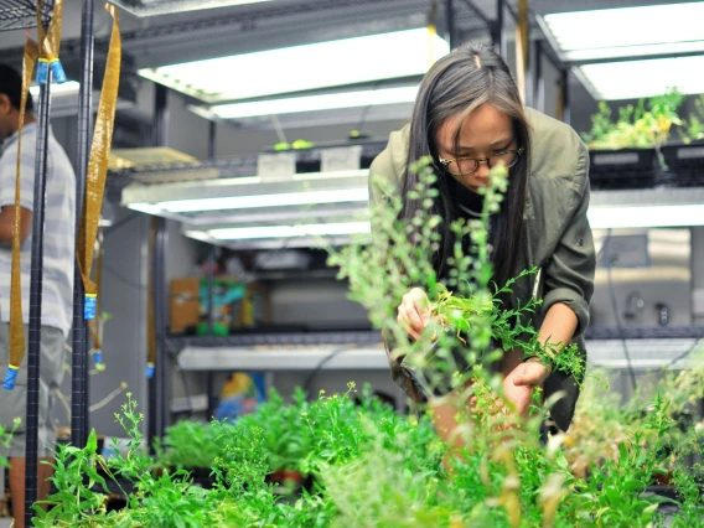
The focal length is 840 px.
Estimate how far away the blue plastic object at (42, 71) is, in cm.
171.1
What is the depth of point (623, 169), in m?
2.65
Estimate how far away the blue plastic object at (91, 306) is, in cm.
160.9
